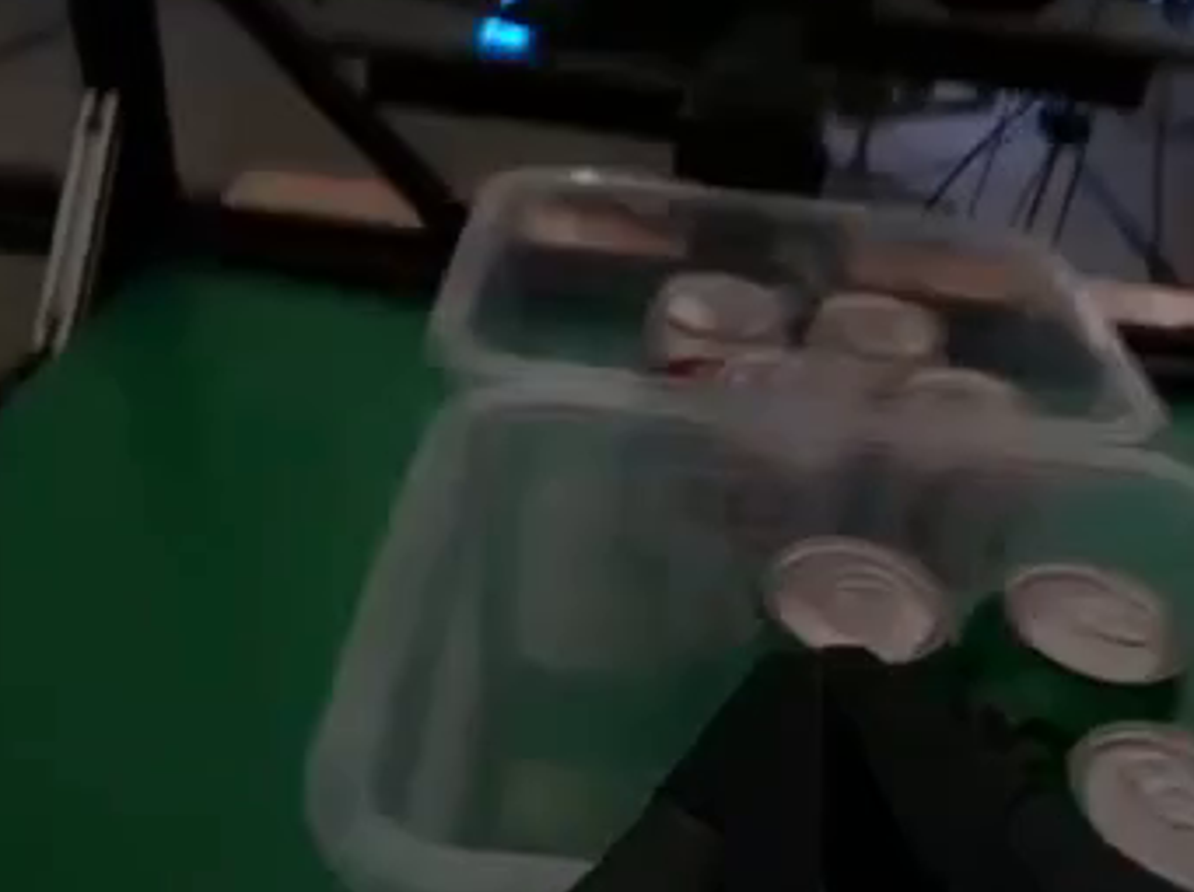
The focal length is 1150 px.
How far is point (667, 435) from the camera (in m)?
0.371
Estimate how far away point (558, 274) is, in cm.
48.5
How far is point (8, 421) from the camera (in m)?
0.547
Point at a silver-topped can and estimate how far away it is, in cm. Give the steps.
Location: (852, 596)
Opposite edges: (764, 580), (950, 615)
Size in the image = √((950 - 764)² + (615 - 580)²) = 189 px
Real size ≈ 5.4 cm
Distance from the camera = focal length · real size / size in the image = 1150 · 5.4 / 189 = 32.9 cm
